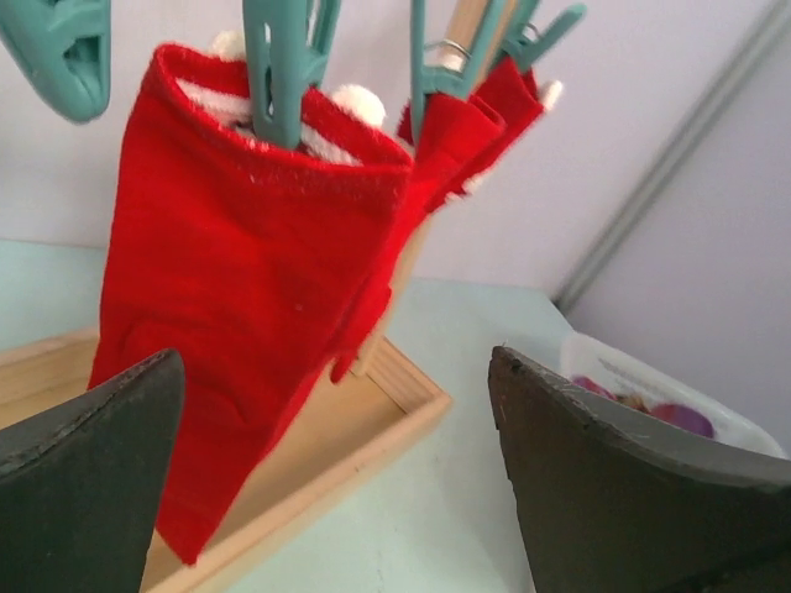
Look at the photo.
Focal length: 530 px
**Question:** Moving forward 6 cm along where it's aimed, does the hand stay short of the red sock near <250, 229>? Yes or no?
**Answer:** No

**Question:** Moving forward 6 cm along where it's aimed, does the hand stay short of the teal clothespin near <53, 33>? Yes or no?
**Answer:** No

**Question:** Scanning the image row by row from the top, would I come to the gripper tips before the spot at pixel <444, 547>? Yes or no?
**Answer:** Yes.

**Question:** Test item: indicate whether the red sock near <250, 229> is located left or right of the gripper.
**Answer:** Pretty sure it's left.

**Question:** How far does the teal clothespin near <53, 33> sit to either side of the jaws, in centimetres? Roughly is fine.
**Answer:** From here, 6 cm left.

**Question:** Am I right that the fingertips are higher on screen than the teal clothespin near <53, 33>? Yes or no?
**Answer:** No.

